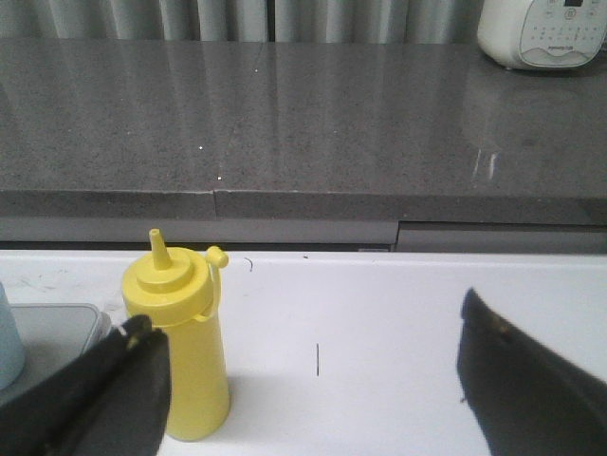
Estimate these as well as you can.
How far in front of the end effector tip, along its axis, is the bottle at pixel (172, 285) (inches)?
About 6.8 in

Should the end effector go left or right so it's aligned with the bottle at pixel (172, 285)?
Left

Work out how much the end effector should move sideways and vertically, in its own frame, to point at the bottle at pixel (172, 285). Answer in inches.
Left by 3.5 in, down by 3.1 in

